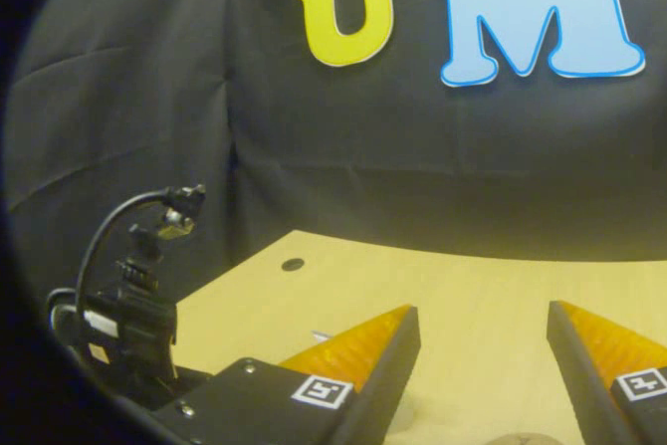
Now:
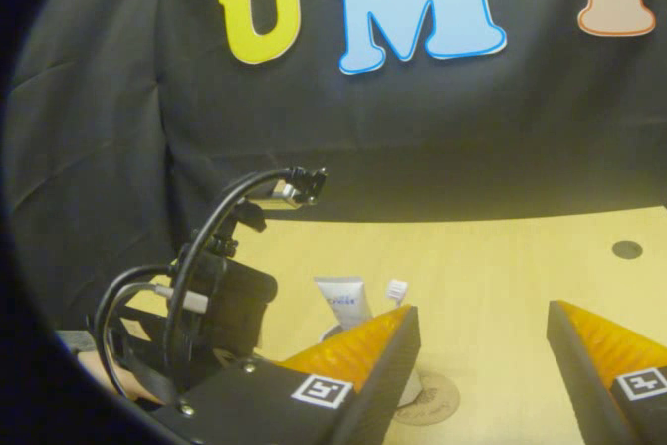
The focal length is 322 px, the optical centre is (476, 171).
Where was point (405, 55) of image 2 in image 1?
[523, 69]
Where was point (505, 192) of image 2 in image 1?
[621, 232]
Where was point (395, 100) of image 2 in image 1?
[505, 120]
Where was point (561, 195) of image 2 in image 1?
out of view
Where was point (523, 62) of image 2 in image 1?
[658, 88]
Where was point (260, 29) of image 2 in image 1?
[345, 28]
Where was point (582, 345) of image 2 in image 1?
on the gripper
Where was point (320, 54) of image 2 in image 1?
[415, 61]
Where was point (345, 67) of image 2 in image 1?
[448, 78]
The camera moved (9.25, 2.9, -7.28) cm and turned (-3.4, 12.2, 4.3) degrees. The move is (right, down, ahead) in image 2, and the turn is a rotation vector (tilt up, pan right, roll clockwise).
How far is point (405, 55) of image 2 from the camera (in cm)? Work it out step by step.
In image 1: (523, 69)
Lens distortion: too large to triangulate
Depth ≈ 58.6 cm
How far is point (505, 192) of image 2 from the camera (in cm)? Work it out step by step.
In image 1: (621, 232)
Lens distortion: too large to triangulate
Depth ≈ 65.9 cm
